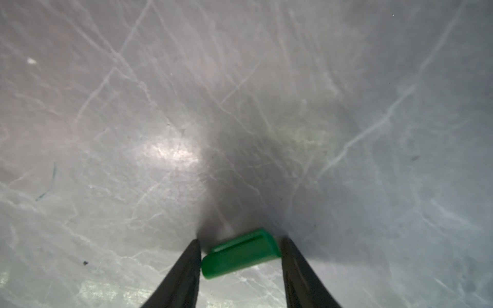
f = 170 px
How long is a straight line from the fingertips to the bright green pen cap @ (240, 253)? Straight-line range from the fingertips to the bright green pen cap @ (240, 253): 4 mm.
